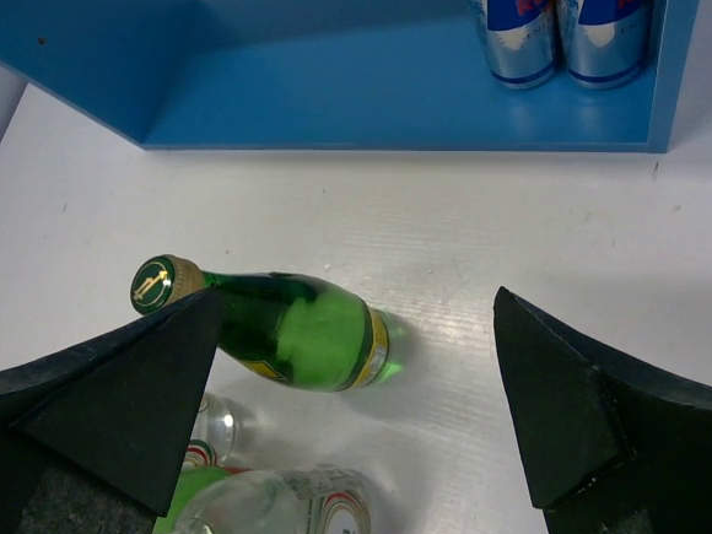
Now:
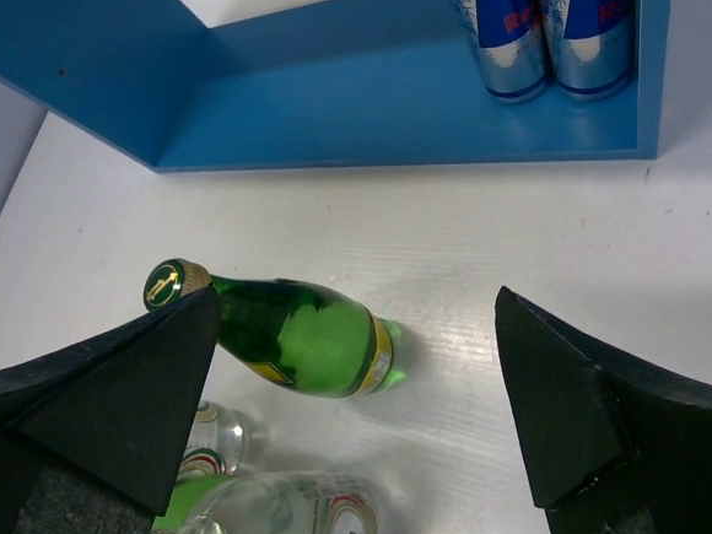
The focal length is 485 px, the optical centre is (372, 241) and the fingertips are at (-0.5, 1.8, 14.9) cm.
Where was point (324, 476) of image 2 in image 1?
[317, 472]
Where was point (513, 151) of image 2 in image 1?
[518, 140]
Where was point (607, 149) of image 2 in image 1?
[615, 141]
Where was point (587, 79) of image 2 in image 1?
[598, 66]
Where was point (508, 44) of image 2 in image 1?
[519, 28]
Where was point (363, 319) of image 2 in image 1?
[360, 314]
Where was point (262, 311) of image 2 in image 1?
[256, 308]
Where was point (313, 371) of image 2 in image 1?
[308, 367]
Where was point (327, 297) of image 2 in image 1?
[322, 291]
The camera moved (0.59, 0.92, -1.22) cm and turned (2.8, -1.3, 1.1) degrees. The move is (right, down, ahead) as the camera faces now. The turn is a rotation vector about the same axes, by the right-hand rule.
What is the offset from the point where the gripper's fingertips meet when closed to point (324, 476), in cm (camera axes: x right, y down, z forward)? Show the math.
In image 1: (317, 472)
Lens distortion: small
Without the rotation = (317, 472) rotated by (-2.8, 1.3, -1.1) degrees = (332, 502)
Shift in y = 502 - 476 = 26 px
Pixels from centre = 502 - 241 = 261 px
Depth = (focal length · move down - pixels from centre · move ahead) / shift = (485 · 0.92 - 261 · (-1.22)) / 26 = (446.2 - (-318.42)) / 26 = 764.62 / 26 = 29.4 cm
Right of the camera ≈ -2.9 cm
Down from the camera ≈ 14.4 cm
Offset = (right, down, depth) - fingertips = (-2.9, 14.4, 29.4) - (-0.5, 1.8, 14.9) = (-2.4, 12.6, 14.5) cm
Would the fingertips close on that exact spot? no
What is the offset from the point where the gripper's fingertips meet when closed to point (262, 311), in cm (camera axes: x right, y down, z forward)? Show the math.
In image 1: (256, 308)
Lens distortion: small
Without the rotation = (256, 308) rotated by (-2.8, 1.3, -1.1) degrees = (268, 334)
Shift in y = 334 - 311 = 23 px
Pixels from centre = 334 - 241 = 93 px
Depth = (focal length · move down - pixels from centre · move ahead) / shift = (485 · 0.92 - 93 · (-1.22)) / 23 = (446.2 - (-113.46)) / 23 = 559.66 / 23 = 24.3 cm
Right of the camera = (x - centre x) · depth / focal length = (262 - 372) · 24.3 / 485 = -5.5 cm
Down from the camera = (y - centre y) · depth / focal length = (311 - 241) · 24.3 / 485 = 3.5 cm
Offset = (right, down, depth) - fingertips = (-5.5, 3.5, 24.3) - (-0.5, 1.8, 14.9) = (-5.0, 1.7, 9.4) cm
Would the fingertips close on that exact spot? no
